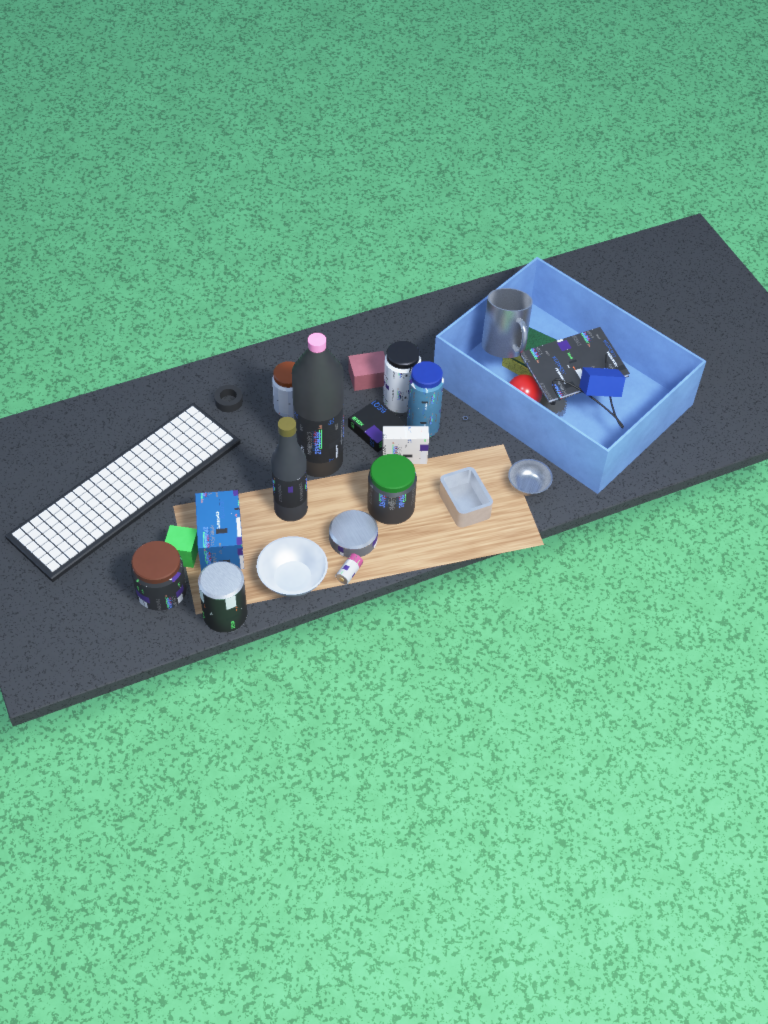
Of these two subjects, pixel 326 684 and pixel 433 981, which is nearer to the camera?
pixel 433 981

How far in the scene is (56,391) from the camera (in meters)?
3.608

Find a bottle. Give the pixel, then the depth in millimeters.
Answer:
(319,407), 2311 millimeters

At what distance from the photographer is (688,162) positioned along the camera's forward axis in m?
4.249

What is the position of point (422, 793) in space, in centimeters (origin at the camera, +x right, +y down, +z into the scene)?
(8.3, 61.0, 294.0)

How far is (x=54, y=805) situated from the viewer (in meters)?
2.901

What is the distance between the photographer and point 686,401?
2.550 meters

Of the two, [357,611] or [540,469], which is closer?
[540,469]

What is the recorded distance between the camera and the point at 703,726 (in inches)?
120.33

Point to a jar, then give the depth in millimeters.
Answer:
(391, 489), 2320 millimeters

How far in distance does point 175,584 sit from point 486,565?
1.221 m

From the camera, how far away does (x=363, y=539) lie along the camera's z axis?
233.9cm

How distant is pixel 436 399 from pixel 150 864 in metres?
1.169

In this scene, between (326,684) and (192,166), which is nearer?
(326,684)

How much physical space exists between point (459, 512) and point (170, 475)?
523mm

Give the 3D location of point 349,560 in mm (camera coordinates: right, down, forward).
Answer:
(-59, 83, 2324)

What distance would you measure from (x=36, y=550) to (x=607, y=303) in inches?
45.35

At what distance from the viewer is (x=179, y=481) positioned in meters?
2.431

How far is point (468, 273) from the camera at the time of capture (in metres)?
3.922
